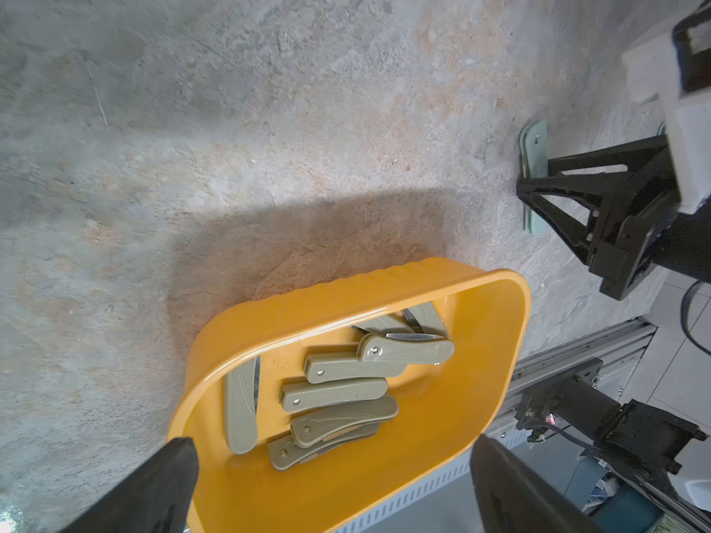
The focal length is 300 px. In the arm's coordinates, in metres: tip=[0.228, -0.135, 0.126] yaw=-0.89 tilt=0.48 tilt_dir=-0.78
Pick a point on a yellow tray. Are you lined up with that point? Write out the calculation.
Yellow tray: at (449, 396)
Where the gripper would land: (251, 295)
Error right in the picture: about 0.161 m
Error up in the picture: about -0.121 m
Picture right, in the arm's axes = (cos(yaw), sin(yaw)) = (cos(-0.89), sin(-0.89)) = (0.629, -0.777)
Picture up, in the arm's axes = (-sin(yaw), cos(yaw)) = (0.777, 0.629)
Move = error right * picture right + error up * picture up = 0.161 * (0.629, -0.777) + (-0.121) * (0.777, 0.629) = (0.007, -0.201) m
Goal = tip + move = (0.228, -0.135) + (0.007, -0.201) = (0.235, -0.336) m
Length of the move = sqrt(0.007^2 + (-0.201)^2) = 0.201 m
Lined up (within 0.02 m)? 0.201 >= 0.02, so no
